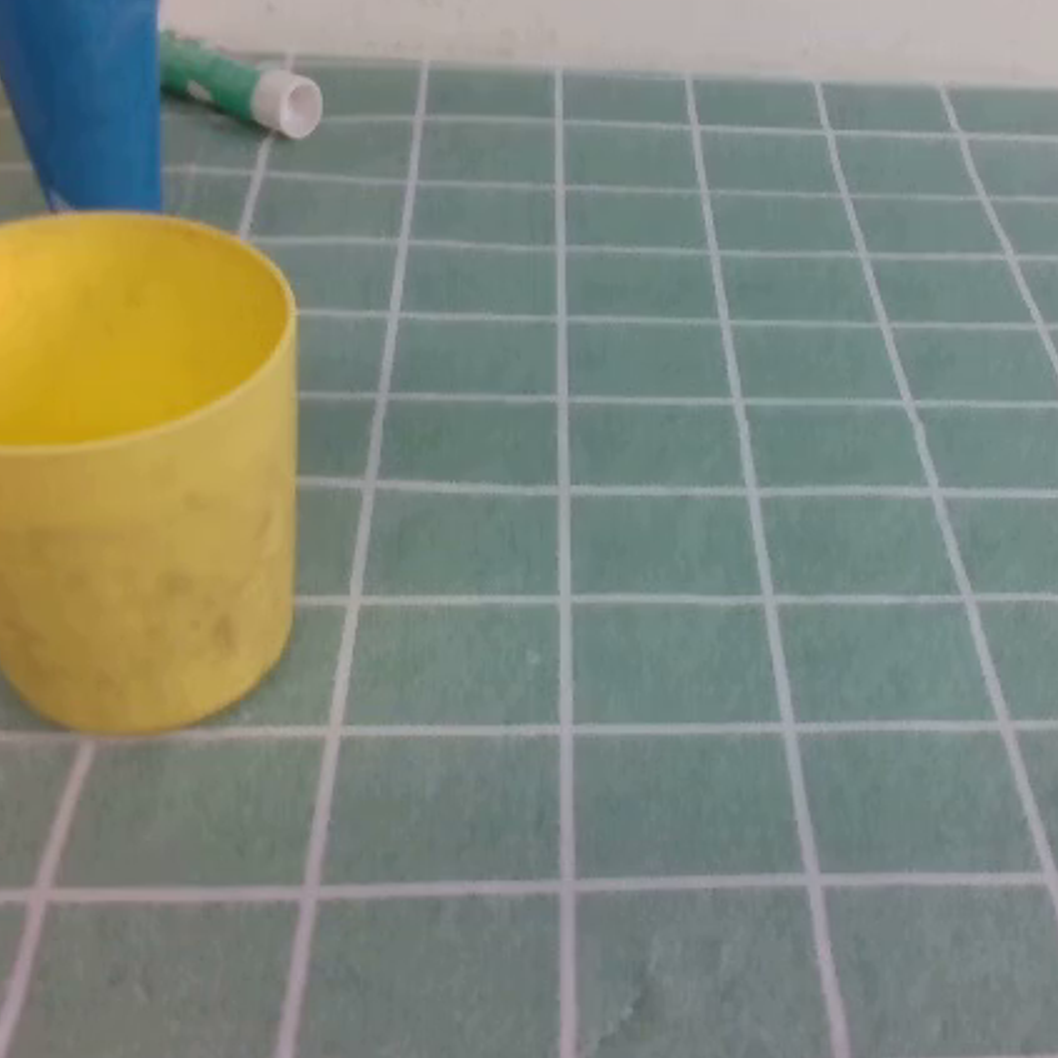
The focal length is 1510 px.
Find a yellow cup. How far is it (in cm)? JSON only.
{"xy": [106, 351], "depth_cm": 32.2}
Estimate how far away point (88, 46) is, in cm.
38.3
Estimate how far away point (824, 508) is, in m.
0.39
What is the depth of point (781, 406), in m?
0.43
